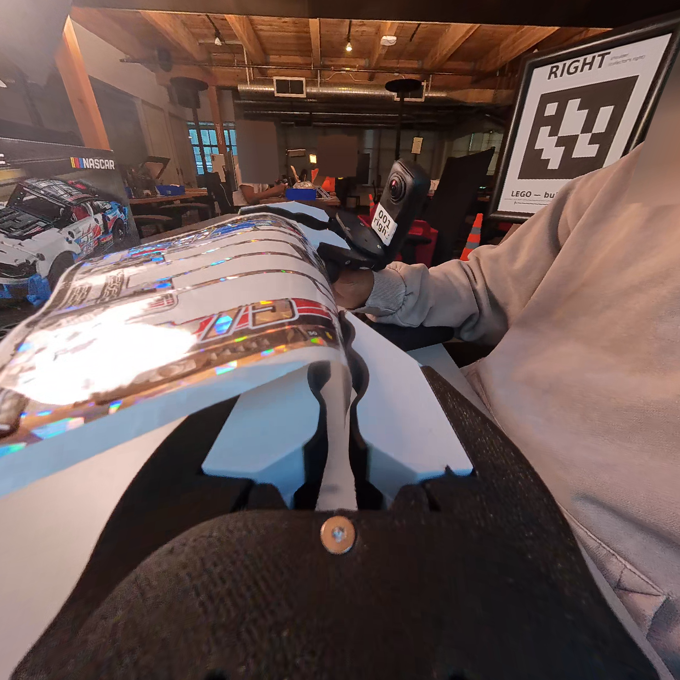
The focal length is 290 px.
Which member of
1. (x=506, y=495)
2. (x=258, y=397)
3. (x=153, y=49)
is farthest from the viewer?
(x=153, y=49)

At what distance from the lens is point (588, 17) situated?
3.037m

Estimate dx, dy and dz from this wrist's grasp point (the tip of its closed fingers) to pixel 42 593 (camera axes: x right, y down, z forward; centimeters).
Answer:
(-17.3, 16.2, 1.3)

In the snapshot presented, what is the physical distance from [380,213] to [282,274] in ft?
0.815

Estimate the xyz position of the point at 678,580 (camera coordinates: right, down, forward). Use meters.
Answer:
(0.200, 0.142, 0.168)

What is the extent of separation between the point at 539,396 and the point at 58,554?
384 mm

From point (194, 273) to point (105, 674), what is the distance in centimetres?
11.7

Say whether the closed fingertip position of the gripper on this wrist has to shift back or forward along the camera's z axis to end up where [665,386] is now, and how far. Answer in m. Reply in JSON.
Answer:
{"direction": "forward", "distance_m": 0.048}

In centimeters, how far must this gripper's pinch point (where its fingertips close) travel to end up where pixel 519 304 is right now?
34.6

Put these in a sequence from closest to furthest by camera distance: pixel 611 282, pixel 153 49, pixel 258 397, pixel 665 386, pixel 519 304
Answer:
pixel 258 397
pixel 665 386
pixel 611 282
pixel 519 304
pixel 153 49

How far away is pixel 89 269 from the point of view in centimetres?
15.2

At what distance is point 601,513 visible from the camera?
7.65 inches

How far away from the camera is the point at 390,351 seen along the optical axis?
0.104 metres

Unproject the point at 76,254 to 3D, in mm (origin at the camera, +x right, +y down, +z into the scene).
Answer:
(-497, -161, 539)

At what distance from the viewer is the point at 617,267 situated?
0.255m

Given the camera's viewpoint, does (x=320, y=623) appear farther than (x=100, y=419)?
No

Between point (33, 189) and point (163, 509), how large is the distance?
67.6cm

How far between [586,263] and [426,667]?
1.202ft

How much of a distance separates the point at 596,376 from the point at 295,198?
111.92 inches

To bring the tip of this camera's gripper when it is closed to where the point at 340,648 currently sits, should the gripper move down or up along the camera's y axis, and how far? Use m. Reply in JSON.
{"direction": "down", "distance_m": 0.056}

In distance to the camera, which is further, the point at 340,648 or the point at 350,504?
the point at 350,504

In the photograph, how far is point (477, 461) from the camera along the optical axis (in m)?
0.067

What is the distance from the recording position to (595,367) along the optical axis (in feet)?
0.793

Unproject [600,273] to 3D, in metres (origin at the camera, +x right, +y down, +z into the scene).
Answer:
(0.246, -0.063, 0.269)

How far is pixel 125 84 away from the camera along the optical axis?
14.379 ft

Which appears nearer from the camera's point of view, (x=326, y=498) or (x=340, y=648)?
(x=340, y=648)

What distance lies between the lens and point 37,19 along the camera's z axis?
1.358 ft
